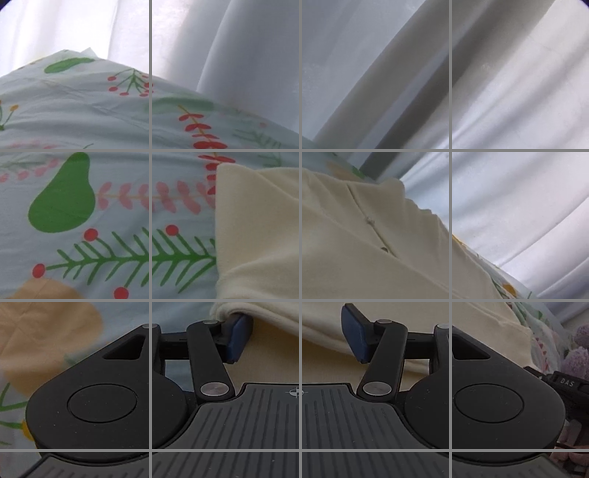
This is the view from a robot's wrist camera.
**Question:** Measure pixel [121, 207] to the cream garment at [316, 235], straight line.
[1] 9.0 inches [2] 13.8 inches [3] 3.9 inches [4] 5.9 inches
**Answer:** 4

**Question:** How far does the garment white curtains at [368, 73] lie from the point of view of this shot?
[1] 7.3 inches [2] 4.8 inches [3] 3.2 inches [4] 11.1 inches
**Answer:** 4

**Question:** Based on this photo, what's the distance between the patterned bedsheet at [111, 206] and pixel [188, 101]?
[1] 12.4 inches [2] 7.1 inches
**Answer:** 2

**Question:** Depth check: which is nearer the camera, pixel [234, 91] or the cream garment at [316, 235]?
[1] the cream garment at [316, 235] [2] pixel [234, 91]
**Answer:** 1

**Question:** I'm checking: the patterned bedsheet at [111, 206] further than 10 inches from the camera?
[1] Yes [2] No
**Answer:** 2

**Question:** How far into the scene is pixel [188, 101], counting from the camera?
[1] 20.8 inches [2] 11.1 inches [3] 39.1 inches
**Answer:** 2

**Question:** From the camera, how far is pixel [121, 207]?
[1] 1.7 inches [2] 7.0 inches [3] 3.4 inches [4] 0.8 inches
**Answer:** 2

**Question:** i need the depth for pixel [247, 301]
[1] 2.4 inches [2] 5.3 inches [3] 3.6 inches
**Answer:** 2

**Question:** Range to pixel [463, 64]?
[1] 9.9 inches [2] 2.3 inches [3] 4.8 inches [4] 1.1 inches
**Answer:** 1

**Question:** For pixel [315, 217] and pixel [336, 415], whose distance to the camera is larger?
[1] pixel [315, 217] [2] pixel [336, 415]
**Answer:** 1

